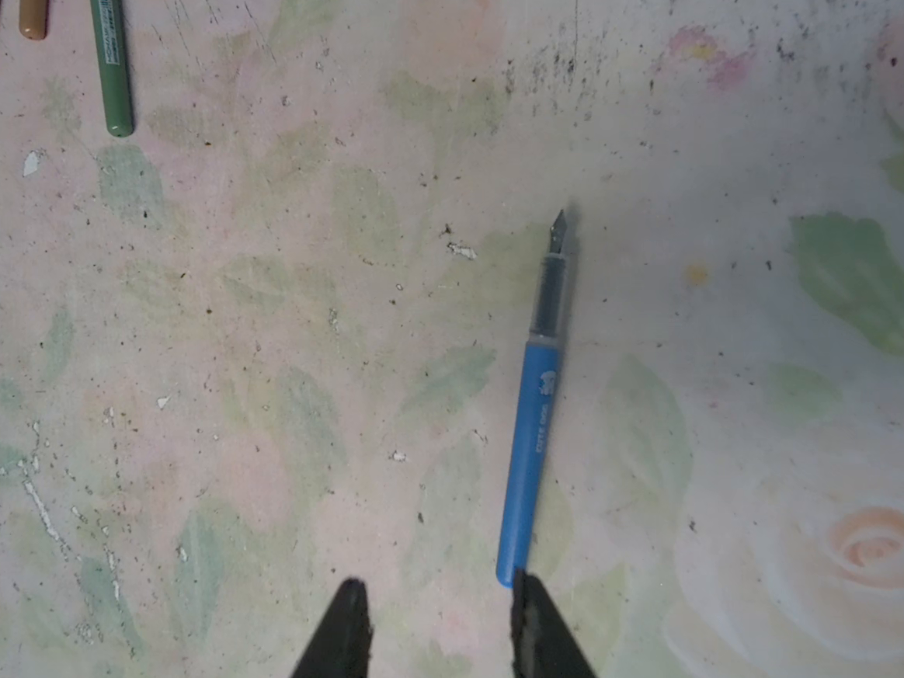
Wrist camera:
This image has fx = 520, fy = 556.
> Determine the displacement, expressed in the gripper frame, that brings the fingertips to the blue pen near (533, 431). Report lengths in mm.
37 to the right, 32 down, 84 forward
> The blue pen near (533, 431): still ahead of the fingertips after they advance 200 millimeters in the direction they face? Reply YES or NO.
NO
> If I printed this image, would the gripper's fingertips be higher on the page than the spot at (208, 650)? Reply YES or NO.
YES
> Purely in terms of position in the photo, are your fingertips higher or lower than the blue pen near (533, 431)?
lower
